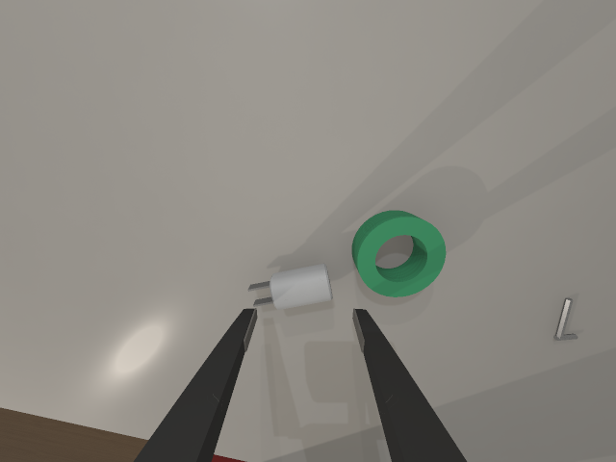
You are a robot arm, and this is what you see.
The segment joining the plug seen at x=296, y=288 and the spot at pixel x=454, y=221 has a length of 11.5 cm.
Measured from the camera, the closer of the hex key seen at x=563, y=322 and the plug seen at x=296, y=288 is the plug.
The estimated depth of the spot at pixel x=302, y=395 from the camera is 19.5 cm.
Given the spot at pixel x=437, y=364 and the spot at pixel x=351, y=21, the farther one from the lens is the spot at pixel x=437, y=364.
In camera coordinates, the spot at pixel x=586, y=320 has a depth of 16.9 cm.
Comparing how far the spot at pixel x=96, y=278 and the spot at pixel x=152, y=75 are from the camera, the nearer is the spot at pixel x=152, y=75.
